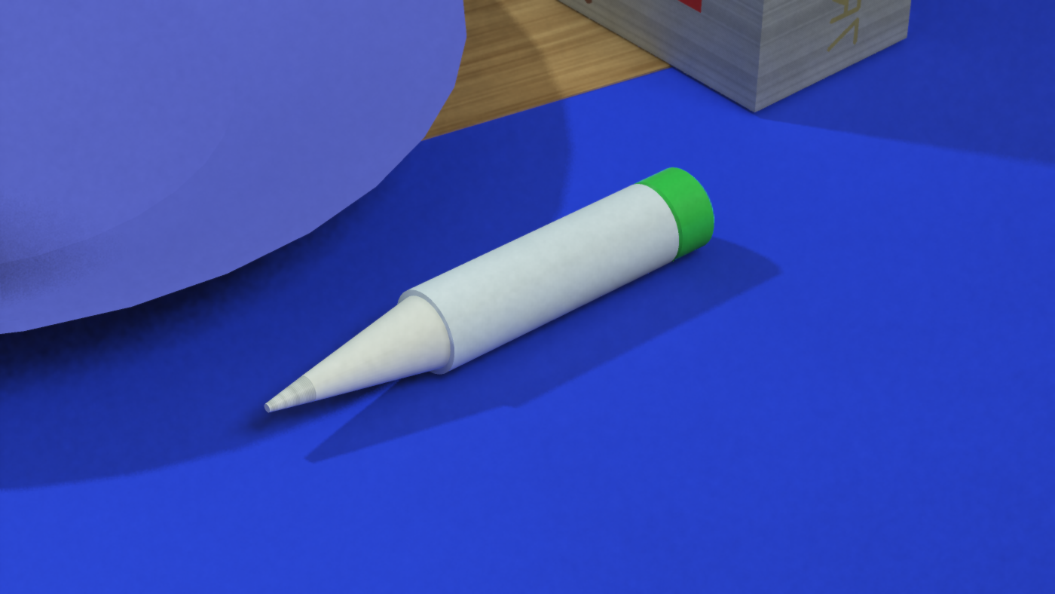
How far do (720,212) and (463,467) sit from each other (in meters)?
0.10

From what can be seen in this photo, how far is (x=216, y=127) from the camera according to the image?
0.66 metres

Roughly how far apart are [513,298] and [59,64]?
140 mm

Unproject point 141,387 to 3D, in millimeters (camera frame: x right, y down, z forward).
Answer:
(-74, 17, 591)

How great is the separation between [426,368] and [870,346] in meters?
0.09

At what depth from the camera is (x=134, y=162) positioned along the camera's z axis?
25.46 inches

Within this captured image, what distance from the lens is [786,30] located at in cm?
66.9

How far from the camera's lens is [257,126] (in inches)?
25.78

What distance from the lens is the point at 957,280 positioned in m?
0.63

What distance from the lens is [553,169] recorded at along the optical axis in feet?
2.15

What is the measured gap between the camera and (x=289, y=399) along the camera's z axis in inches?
22.58

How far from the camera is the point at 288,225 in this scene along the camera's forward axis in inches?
23.52

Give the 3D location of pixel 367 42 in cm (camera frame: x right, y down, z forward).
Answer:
(-3.5, -5.5, 66.7)

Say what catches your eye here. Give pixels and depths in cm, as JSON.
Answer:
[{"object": "marker", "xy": [518, 287], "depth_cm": 59.6}]

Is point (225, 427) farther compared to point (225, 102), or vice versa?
point (225, 102)

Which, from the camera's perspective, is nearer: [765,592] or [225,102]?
[765,592]

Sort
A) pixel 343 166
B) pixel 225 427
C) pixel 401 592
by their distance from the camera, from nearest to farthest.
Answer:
1. pixel 401 592
2. pixel 225 427
3. pixel 343 166

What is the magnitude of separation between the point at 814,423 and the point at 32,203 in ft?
0.55
